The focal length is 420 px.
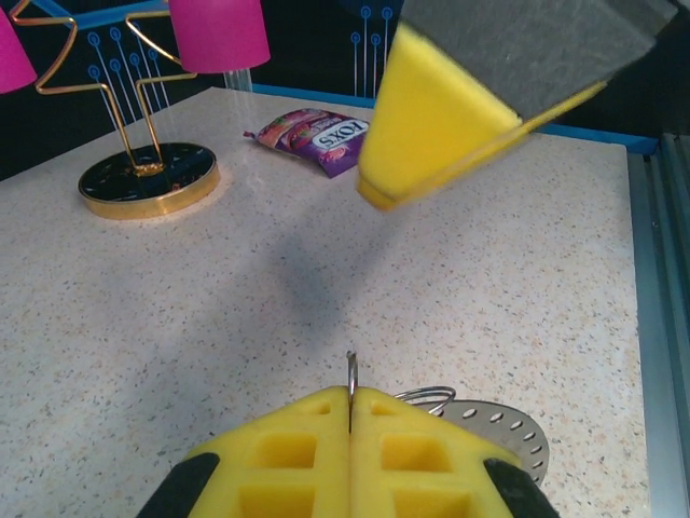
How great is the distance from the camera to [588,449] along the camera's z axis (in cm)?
23.9

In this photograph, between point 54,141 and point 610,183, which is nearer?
point 610,183

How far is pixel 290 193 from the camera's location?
47.7 cm

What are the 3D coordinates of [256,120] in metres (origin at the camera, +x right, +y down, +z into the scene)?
(-0.140, -0.218, 0.661)

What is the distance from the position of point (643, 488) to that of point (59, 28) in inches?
29.50

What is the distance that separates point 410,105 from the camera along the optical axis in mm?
97

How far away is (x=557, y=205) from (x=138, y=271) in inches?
16.61

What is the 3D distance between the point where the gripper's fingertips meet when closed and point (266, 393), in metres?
0.20

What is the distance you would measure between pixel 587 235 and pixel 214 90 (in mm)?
682

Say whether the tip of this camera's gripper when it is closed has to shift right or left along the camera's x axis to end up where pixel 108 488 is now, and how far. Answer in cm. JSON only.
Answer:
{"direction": "left", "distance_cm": 13.3}

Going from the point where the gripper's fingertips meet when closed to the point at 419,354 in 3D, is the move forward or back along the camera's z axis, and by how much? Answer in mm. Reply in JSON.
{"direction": "forward", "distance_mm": 204}

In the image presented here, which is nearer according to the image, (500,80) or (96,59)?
(500,80)

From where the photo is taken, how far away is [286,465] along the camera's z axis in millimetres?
74

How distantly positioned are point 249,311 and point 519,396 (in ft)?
0.67

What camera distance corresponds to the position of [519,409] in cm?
25.9

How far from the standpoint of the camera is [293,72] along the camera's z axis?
0.79m

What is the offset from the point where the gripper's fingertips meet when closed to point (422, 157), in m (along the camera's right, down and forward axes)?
(0.017, -0.059, 0.009)

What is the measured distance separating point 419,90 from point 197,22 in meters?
0.33

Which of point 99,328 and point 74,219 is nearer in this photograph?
point 99,328

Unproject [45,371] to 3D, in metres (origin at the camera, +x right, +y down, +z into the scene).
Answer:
(-0.212, 0.080, 0.295)

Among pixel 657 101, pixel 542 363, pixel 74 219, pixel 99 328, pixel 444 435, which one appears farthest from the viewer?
pixel 657 101

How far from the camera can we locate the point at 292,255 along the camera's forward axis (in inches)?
15.35

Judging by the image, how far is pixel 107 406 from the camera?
0.892 ft

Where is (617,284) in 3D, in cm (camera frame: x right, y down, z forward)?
(22.6, 2.1, 34.5)

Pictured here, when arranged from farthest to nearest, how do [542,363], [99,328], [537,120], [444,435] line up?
1. [99,328]
2. [542,363]
3. [537,120]
4. [444,435]

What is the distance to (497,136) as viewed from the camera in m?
0.09

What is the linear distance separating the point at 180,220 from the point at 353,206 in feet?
0.60
